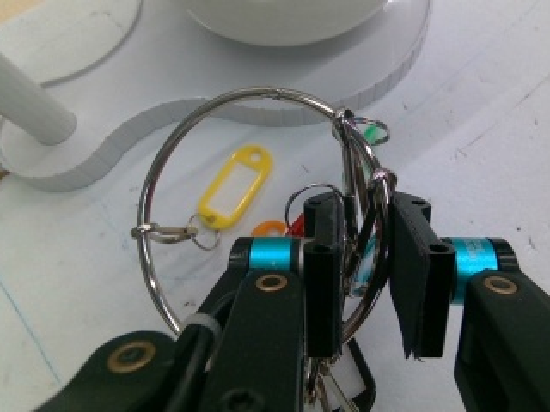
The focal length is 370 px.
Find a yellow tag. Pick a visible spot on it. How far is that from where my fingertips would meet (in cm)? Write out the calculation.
Where the fingertips would meet: at (360, 230), depth ≈ 11.4 cm
Yellow tag: at (226, 201), depth ≈ 18.6 cm
Forward = object depth - fingertip depth = 18.6 - 11.4 = 7.2 cm
Right of the fingertips ≈ -6.1 cm
Down from the fingertips ≈ -1.0 cm
Distance = sqrt(forward^2 + right^2 + down^2) = sqrt(7.2^2 + (-6.1)^2 + (-1.0)^2) = 9.5 cm
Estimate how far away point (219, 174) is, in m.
0.190
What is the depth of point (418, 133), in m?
0.198
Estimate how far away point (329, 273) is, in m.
0.079
